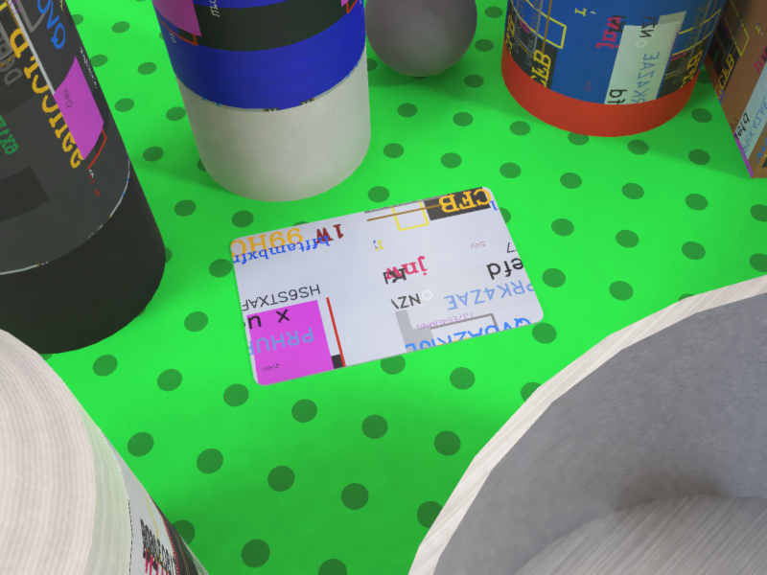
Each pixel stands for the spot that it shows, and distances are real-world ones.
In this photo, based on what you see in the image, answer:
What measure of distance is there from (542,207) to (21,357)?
0.188 m

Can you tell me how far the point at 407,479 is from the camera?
214 millimetres

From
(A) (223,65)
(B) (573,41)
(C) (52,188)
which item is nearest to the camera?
(C) (52,188)

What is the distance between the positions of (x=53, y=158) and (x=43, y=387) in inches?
3.87

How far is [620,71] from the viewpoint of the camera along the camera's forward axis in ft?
0.843

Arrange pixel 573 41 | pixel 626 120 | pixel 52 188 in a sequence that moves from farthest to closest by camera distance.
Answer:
pixel 626 120, pixel 573 41, pixel 52 188

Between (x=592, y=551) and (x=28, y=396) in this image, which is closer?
(x=28, y=396)

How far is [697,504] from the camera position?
204mm

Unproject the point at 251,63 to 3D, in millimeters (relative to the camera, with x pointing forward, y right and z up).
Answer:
(221, -36, 60)

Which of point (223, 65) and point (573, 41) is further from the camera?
point (573, 41)

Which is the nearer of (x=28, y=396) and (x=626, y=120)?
(x=28, y=396)

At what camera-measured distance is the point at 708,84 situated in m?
0.294

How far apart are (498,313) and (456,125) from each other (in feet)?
0.260

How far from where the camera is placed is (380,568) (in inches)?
7.92

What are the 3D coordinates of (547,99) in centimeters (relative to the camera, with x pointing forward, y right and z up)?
(27.7, 5.6, 6.4)

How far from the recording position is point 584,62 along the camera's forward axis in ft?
0.845

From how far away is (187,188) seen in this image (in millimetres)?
273

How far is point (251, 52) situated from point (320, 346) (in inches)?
3.29

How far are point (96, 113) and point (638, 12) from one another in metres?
0.154

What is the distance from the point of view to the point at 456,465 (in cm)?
21.6

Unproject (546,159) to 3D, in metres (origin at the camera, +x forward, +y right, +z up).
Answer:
(0.276, 0.055, 0.043)

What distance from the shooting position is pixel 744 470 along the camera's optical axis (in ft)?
0.630

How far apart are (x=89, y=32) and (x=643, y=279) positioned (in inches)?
9.01
